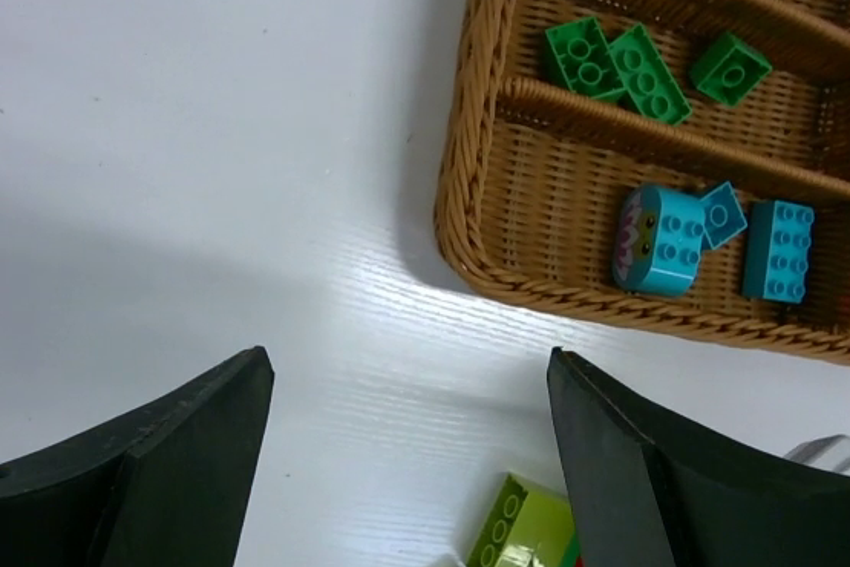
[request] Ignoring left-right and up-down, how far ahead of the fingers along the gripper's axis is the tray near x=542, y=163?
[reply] 0.20 meters
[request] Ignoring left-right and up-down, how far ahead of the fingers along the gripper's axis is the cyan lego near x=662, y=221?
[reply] 0.16 meters
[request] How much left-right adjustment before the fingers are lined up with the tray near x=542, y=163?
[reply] right: 0.07 meters
